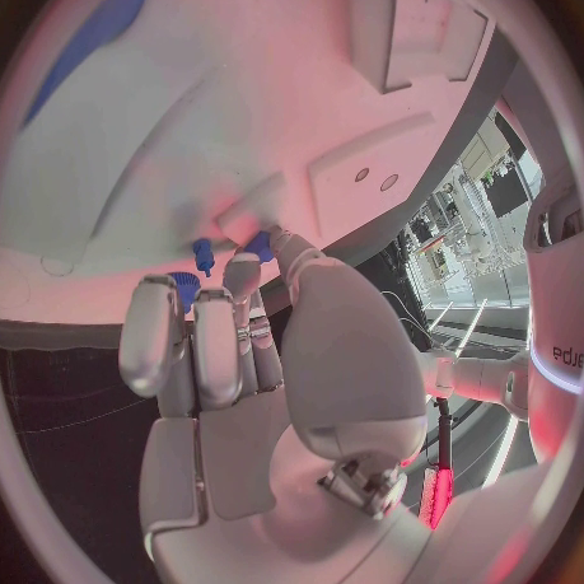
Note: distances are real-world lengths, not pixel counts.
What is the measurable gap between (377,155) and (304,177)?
0.06 m

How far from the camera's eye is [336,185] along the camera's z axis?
0.12m

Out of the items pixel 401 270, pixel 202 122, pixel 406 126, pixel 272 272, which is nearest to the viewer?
pixel 202 122

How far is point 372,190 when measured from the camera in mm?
140

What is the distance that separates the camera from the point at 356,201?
0.15 meters

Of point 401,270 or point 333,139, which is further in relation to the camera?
point 401,270

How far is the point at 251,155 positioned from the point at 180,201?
0.139 feet

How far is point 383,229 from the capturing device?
0.33m

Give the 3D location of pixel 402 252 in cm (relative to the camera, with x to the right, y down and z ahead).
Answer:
(45.0, -12.7, 60.7)

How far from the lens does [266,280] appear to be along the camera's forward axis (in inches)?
10.50

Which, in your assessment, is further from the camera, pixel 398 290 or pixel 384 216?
pixel 398 290

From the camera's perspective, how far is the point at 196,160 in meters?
0.06

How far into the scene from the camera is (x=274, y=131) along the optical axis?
0.222ft

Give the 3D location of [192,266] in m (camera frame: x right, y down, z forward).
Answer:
(-0.086, -0.018, 0.134)

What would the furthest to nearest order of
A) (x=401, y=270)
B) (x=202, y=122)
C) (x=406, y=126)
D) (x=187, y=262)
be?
(x=401, y=270), (x=187, y=262), (x=406, y=126), (x=202, y=122)

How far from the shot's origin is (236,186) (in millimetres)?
87

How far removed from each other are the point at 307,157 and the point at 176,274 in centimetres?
12.4

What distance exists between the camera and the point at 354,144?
0.297 ft

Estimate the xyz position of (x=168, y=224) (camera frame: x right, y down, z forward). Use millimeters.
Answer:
(-73, -32, 82)

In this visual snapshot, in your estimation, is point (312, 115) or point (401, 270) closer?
point (312, 115)

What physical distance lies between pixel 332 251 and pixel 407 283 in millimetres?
543

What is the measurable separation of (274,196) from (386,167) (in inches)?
3.76

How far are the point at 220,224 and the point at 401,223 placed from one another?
410 mm
